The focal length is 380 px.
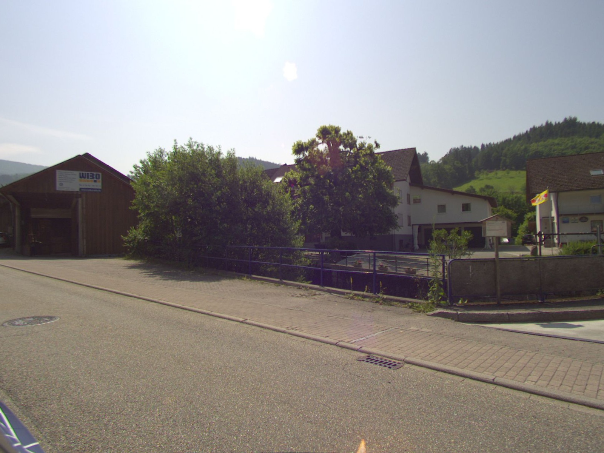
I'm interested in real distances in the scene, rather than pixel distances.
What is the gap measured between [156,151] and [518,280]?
20.5m

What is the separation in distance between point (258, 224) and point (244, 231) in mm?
658

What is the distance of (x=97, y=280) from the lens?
1283cm

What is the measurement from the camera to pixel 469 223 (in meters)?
47.0

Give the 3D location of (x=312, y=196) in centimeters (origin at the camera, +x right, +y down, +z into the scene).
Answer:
(84, -245, 3105)

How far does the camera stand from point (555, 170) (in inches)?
1832

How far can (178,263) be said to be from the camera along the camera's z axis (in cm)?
1902

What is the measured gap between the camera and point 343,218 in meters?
33.1

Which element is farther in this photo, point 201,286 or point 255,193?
point 255,193

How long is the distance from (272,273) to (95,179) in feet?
65.1

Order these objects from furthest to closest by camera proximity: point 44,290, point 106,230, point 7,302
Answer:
point 106,230 → point 44,290 → point 7,302

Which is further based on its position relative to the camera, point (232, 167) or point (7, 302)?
point (232, 167)

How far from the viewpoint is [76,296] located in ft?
30.8

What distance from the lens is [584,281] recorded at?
8055 millimetres

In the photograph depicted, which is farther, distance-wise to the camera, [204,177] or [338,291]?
[338,291]

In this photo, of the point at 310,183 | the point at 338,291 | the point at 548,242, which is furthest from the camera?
the point at 548,242

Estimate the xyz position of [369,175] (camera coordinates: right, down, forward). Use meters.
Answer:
(5.98, -4.41, 33.46)

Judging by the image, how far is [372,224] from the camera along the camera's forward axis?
30.7 m

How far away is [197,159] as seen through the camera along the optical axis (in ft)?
58.0

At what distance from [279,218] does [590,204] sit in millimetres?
41935

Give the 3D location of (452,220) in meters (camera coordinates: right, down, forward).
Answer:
(19.09, -0.71, 47.89)

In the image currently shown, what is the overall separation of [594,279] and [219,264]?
43.6 ft

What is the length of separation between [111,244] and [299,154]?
17.1 metres
